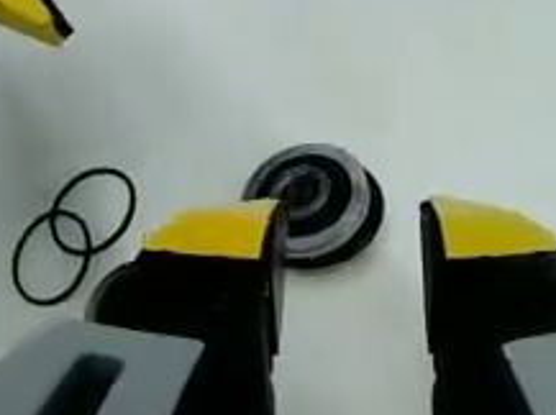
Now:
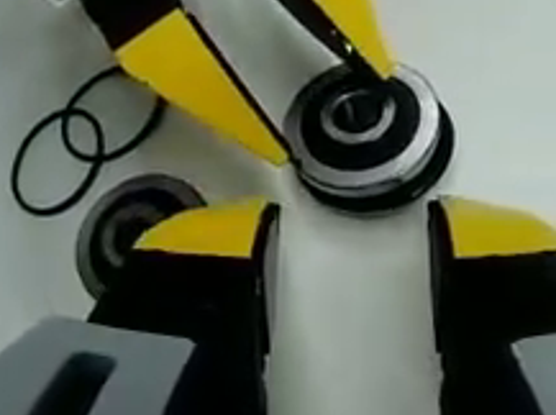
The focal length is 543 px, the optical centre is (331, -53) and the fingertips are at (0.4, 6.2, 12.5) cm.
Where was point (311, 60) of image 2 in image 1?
[265, 140]
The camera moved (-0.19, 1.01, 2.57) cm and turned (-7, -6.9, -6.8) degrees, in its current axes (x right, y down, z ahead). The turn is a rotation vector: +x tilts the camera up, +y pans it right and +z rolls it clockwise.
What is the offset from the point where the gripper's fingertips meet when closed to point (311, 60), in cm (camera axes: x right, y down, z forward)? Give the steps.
Match in image 1: (265, 140)
Lens distortion: small
Without the rotation = (265, 140) rotated by (7, 6.9, 6.8) degrees = (314, 62)
Shift in x = 314 - 311 = 3 px, too small to triangulate
Depth by eye ≈ 18.2 cm
Right of the camera = (x - centre x) * depth / focal length = (311 - 331) * 18.2 / 543 = -0.7 cm
Down from the camera = (y - centre y) * depth / focal length = (60 - (-53)) * 18.2 / 543 = 3.8 cm
From the fingertips = (right, down, depth) - fingertips = (-0.7, 3.8, 18.2) - (0.4, 6.2, 12.5) = (-1.1, -2.4, 5.7) cm
If I closed now, would that point be between the fingertips? no
